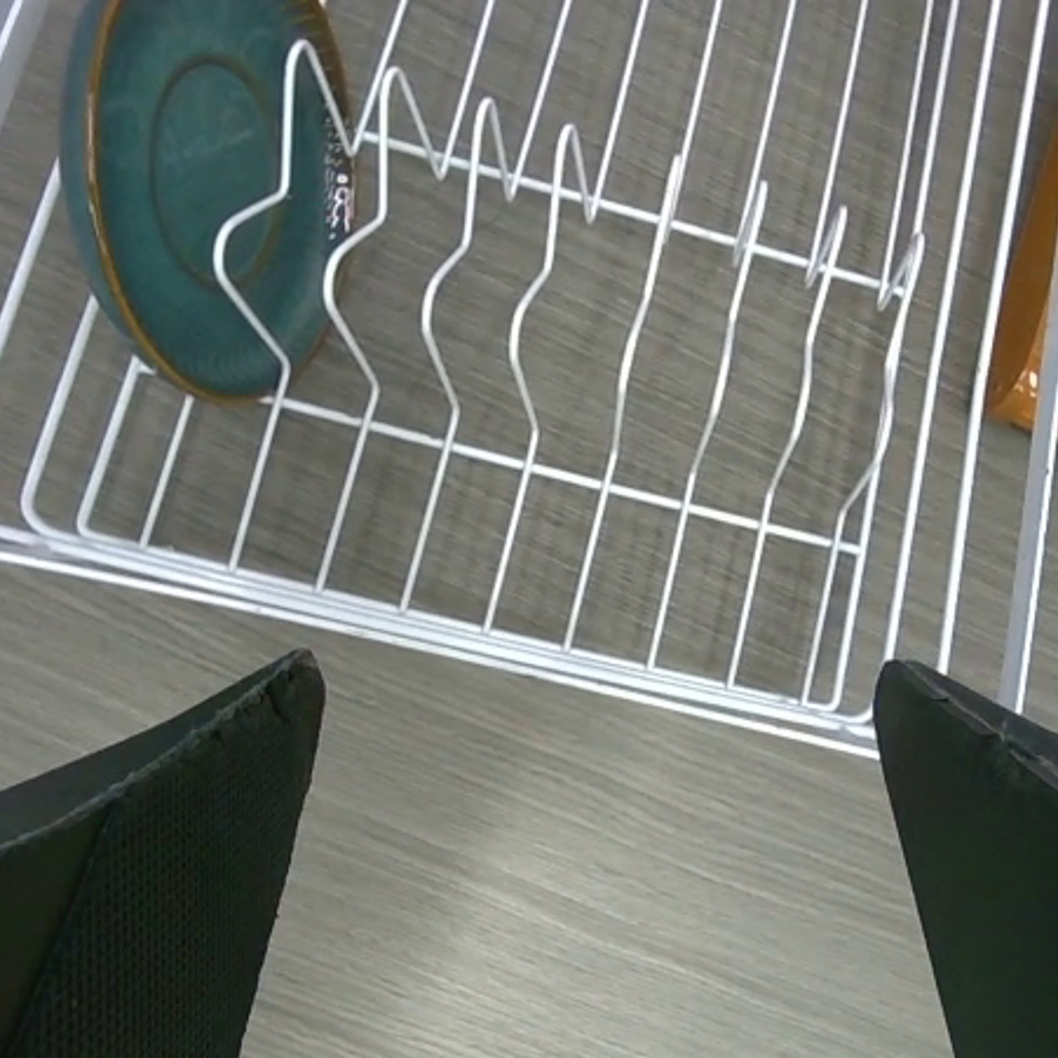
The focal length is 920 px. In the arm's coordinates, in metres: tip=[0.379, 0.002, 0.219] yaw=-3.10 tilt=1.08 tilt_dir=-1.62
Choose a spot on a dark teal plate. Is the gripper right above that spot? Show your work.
Dark teal plate: pixel (193, 191)
Where the gripper would land: (516, 722)
Gap right in the picture ≈ -0.107 m
Gap up in the picture ≈ 0.154 m
Picture right, in the arm's axes = (cos(yaw), sin(yaw)) = (cos(-3.10), sin(-3.10)) = (-0.999, -0.042)
Picture up, in the arm's axes = (-sin(yaw), cos(yaw)) = (0.042, -0.999)
Move = gap right × picture right + gap up × picture up = -0.107 × (-0.999, -0.042) + 0.154 × (0.042, -0.999) = (0.113, -0.149) m
Target = tip + move = (0.379, 0.002) + (0.113, -0.149) = (0.492, -0.147) m
Length of the move = √(0.113² + (-0.149)²) = 0.187 m
Lined up (within 0.02 m)? 0.187 ≥ 0.02, so no
